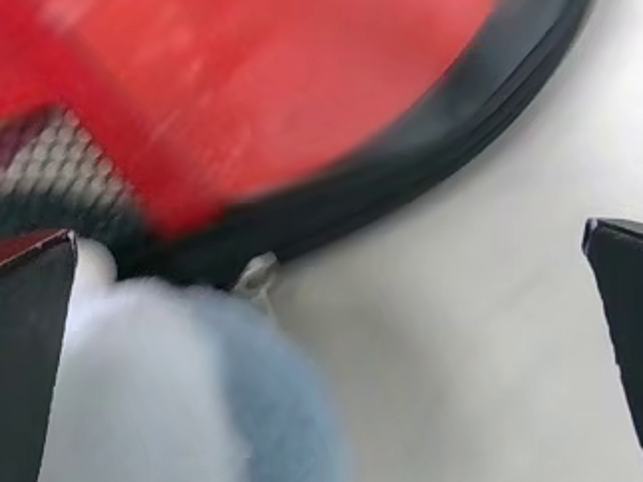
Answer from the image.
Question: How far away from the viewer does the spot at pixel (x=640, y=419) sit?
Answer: 96 millimeters

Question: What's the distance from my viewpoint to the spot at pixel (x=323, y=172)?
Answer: 177 millimeters

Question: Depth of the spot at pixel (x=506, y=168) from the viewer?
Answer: 196 millimeters

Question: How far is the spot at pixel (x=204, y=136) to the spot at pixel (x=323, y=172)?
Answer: 29 millimeters

